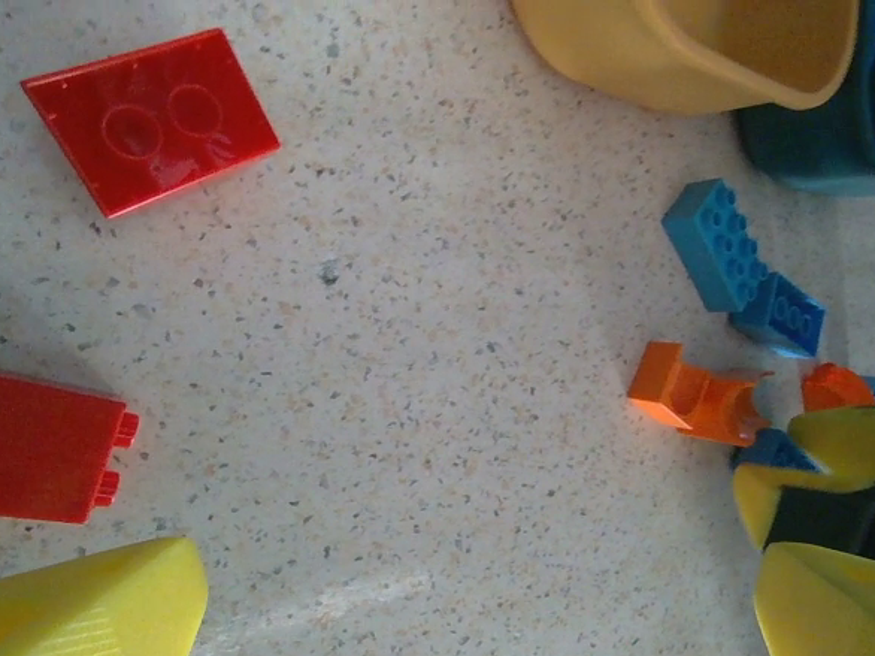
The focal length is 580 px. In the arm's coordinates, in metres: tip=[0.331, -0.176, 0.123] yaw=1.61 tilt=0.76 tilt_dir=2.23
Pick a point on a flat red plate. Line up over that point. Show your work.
Flat red plate: at (150, 120)
Where the gripper would land: (262, 450)
Offset right in the image ≈ -0.033 m
Offset up in the image ≈ 0.088 m
Image right, in the arm's axes = (cos(yaw), sin(yaw)) = (cos(1.61), sin(1.61)) = (-0.039, 0.999)
Image up, in the arm's axes = (-sin(yaw), cos(yaw)) = (-0.999, -0.039)
Move = offset right × image right + offset up × image up = -0.033 × (-0.039, 0.999) + 0.088 × (-0.999, -0.039) = (-0.087, -0.036) m
Target = tip + move = (0.331, -0.176) + (-0.087, -0.036) = (0.244, -0.212) m
Length of the move = √((-0.087)² + (-0.036)²) = 0.094 m
Lined up before the move (within 0.02 m)? 0.094 ≥ 0.02, so no
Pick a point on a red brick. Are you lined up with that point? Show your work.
Red brick: at (53, 449)
Where the gripper would land: (262, 450)
Offset right in the image ≈ -0.054 m
Offset up in the image ≈ 0.010 m
Image right, in the arm's axes = (cos(yaw), sin(yaw)) = (cos(1.61), sin(1.61)) = (-0.039, 0.999)
Image up, in the arm's axes = (-sin(yaw), cos(yaw)) = (-0.999, -0.039)
Move = offset right × image right + offset up × image up = -0.054 × (-0.039, 0.999) + 0.010 × (-0.999, -0.039) = (-0.008, -0.054) m
Target = tip + move = (0.331, -0.176) + (-0.008, -0.054) = (0.323, -0.230) m
Length of the move = √((-0.008)² + (-0.054)²) = 0.055 m
Lined up (within 0.02 m)? 0.055 ≥ 0.02, so no
